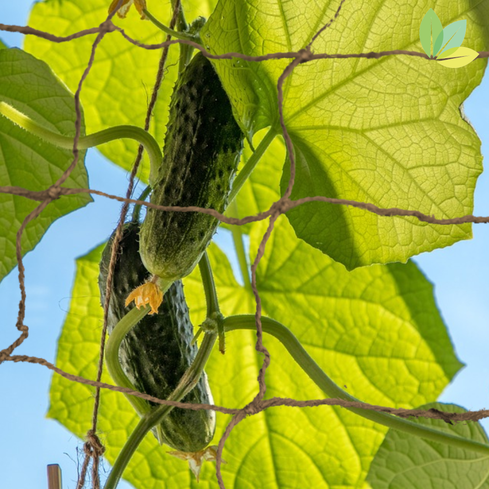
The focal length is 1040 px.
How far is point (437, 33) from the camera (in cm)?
49.7
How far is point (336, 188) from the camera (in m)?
0.613
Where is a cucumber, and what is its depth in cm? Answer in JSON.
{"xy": [192, 173], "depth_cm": 53.8}
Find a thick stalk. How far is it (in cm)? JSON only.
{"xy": [115, 352], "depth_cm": 56.2}
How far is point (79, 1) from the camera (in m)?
0.741
